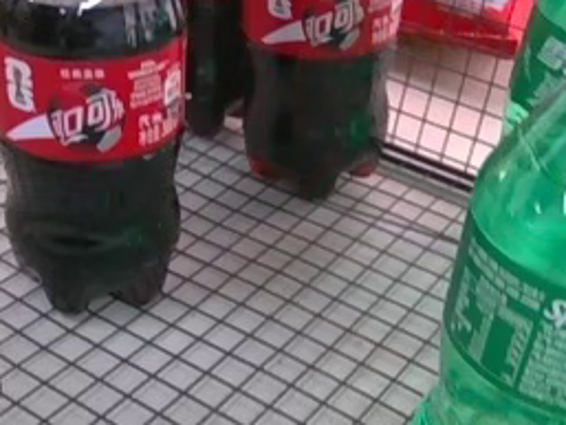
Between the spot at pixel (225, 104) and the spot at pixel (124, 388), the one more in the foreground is the spot at pixel (124, 388).
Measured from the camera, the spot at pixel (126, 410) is 27.4 cm away.
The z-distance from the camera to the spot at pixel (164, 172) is 29.6 cm.
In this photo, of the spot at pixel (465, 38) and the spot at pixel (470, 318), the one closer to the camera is the spot at pixel (470, 318).
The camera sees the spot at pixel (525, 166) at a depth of 18.5 cm.
